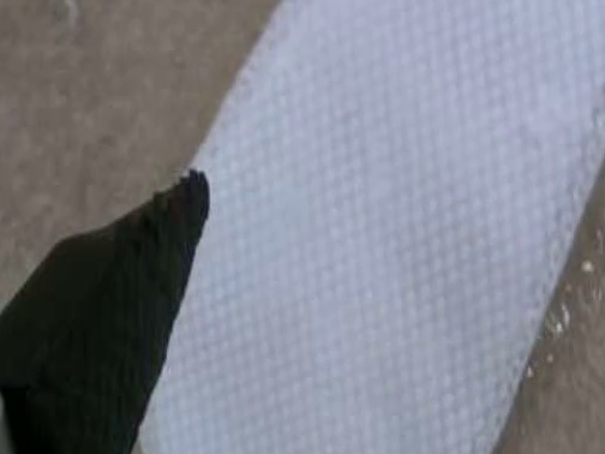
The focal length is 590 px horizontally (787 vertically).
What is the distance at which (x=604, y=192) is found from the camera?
16.2cm

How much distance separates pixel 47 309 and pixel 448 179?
0.11 m

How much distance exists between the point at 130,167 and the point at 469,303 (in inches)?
4.47

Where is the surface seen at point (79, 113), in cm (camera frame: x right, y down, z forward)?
(-7.1, -2.8, 20.5)

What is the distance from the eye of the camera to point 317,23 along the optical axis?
0.17 meters

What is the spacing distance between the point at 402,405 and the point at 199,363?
63 millimetres

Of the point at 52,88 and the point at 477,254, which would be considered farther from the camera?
the point at 52,88

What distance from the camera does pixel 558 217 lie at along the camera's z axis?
153mm

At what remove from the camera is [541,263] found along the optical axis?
6.07 inches

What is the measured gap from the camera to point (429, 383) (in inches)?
6.49

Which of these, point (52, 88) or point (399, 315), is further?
point (52, 88)

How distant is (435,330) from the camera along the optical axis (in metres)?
0.16

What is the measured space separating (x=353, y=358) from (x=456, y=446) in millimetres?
35

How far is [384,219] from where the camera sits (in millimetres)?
167

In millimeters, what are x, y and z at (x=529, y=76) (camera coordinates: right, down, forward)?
(63, -32, 154)

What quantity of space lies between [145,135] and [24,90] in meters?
0.04

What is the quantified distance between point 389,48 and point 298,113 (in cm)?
3.1

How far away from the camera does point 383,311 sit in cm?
16.8

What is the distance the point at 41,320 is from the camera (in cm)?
8.6

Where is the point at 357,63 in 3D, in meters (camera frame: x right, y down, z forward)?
(0.016, -0.036, 0.168)

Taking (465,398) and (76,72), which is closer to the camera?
(465,398)
